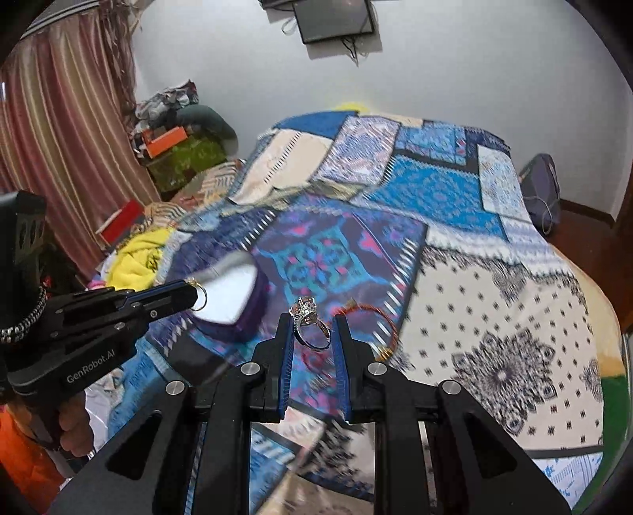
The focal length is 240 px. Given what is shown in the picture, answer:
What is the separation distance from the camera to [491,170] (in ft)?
1.448

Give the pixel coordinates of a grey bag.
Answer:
[542,189]

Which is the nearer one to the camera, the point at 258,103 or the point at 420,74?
the point at 420,74

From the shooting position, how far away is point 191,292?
0.165m

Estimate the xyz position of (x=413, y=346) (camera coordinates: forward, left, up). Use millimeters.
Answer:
(196, -95, -76)

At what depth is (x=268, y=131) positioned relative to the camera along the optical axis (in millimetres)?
672

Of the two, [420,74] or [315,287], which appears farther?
[420,74]

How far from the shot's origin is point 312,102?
4.043ft

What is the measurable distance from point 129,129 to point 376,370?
2279mm

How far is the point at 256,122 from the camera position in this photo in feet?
4.728

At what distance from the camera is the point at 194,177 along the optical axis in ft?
3.837

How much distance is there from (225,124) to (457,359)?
176.0 centimetres

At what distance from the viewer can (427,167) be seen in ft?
1.621

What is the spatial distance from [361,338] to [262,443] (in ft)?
0.416

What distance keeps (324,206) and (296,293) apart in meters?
0.142

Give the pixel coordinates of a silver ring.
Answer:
(310, 322)

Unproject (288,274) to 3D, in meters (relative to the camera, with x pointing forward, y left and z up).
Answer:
(0.271, 0.022, -0.014)

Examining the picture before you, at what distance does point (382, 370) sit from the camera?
7.5cm

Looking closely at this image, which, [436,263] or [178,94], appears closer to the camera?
[436,263]
